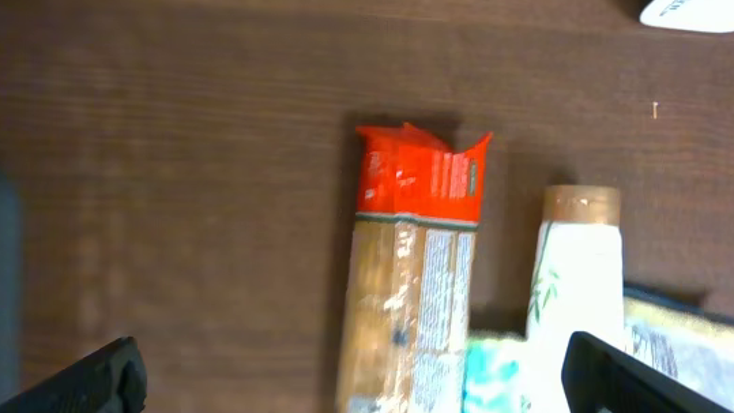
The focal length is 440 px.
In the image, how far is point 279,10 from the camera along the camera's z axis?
33.0cm

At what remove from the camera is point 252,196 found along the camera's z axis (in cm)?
32.1

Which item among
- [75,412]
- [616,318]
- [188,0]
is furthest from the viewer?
[188,0]

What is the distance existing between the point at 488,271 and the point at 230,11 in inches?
10.78

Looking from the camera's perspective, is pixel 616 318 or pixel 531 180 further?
pixel 531 180

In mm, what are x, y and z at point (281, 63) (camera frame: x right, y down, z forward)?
(-64, -107, 328)

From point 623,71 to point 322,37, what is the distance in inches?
9.29

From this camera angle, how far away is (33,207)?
1.010 ft

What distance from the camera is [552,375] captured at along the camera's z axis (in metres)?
0.297

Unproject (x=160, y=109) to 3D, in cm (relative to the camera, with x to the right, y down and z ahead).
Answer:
(-15.2, -7.1, 31.9)

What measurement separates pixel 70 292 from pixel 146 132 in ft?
0.411

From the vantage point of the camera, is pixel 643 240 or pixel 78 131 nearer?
pixel 78 131

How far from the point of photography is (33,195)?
0.308 metres

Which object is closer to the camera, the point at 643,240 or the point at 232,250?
the point at 232,250

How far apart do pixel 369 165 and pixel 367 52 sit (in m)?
0.093

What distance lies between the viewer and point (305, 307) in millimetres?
320

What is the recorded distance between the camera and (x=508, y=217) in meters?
0.336

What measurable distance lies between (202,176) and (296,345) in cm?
14.0

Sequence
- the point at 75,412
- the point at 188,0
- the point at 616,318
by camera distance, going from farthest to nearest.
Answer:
the point at 188,0
the point at 616,318
the point at 75,412

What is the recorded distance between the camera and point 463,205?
29.1cm

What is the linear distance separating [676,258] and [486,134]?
0.599 ft

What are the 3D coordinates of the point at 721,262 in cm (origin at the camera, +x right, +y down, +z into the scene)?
(27.5, 4.3, 34.6)

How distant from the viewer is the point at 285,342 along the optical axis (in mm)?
318
